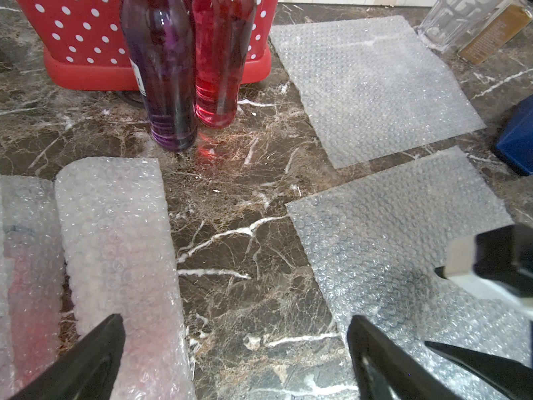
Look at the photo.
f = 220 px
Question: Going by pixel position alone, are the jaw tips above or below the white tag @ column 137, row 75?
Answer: below

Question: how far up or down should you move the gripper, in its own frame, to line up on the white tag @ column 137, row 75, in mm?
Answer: 90 mm up

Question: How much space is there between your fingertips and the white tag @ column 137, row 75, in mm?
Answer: about 187 mm

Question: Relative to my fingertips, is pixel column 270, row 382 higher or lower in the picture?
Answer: lower

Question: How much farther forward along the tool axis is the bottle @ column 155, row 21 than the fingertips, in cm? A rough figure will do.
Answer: about 12 cm

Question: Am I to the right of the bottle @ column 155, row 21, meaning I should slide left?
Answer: yes

